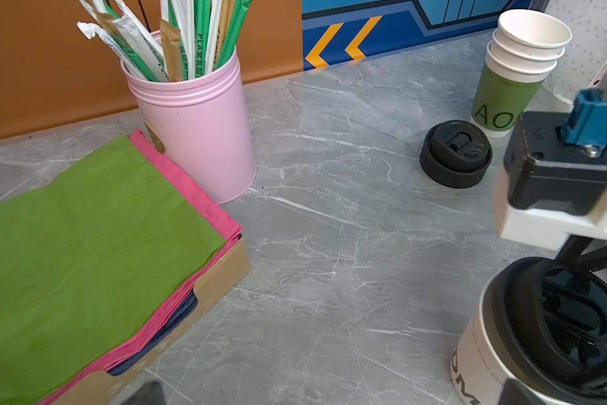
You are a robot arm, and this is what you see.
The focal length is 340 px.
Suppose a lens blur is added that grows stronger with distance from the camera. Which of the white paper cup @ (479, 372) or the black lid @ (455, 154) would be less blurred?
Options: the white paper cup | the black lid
the white paper cup

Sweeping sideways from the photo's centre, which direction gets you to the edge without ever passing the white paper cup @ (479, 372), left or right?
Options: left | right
left

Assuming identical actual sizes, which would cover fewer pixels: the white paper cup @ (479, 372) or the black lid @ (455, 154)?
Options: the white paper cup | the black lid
the black lid

